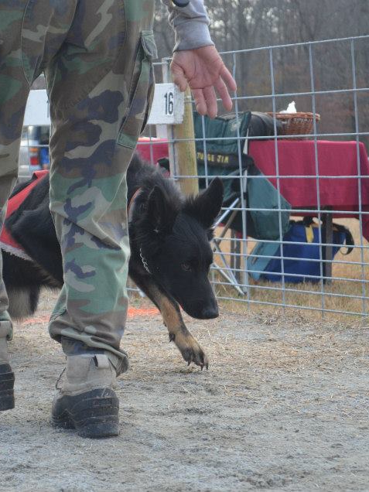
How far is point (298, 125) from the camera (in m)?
10.289
